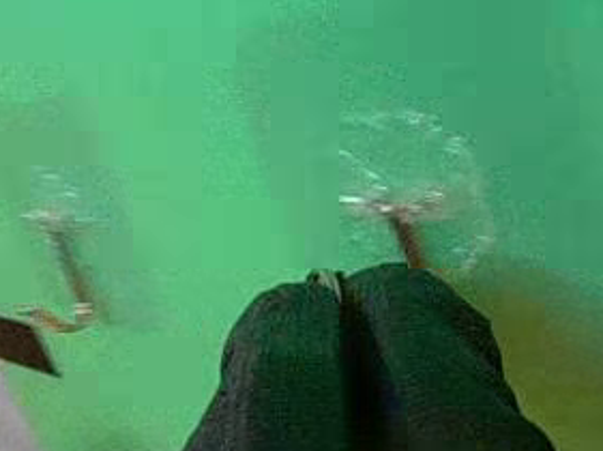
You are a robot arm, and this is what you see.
Operator: In this picture, how far from the camera is the surface at <443, 16>?
[A] 207 millimetres [B] 95 millimetres
Robot: [B] 95 millimetres
Operator: Say the depth of the surface at <417, 56>.
[A] 480 millimetres [B] 46 millimetres [C] 219 millimetres [D] 100 millimetres
Robot: [D] 100 millimetres
Operator: Which object has the greater depth, the surface at <123, 235> or the surface at <310, 99>?
[A] the surface at <310, 99> [B] the surface at <123, 235>
Robot: [B] the surface at <123, 235>
Operator: Any idea how far the surface at <123, 235> is from the surface at <443, 16>?
[A] 337 millimetres [B] 94 millimetres [C] 178 millimetres
Robot: [B] 94 millimetres
Operator: Could you work out the distance between the surface at <170, 114> and the surface at <310, 99>?
[A] 7 millimetres [B] 33 millimetres [C] 15 millimetres [D] 4 millimetres
Robot: [B] 33 millimetres
Operator: how far apart the surface at <417, 56> and the surface at <376, 164>
Robot: 17 millimetres
Operator: What distance separates the surface at <170, 114> from the camera?
[A] 139 millimetres [B] 207 millimetres
Robot: [A] 139 millimetres
Operator: Which has the larger distance to the camera, the surface at <376, 164> or the surface at <430, 374>?
[A] the surface at <430, 374> [B] the surface at <376, 164>
Robot: [B] the surface at <376, 164>
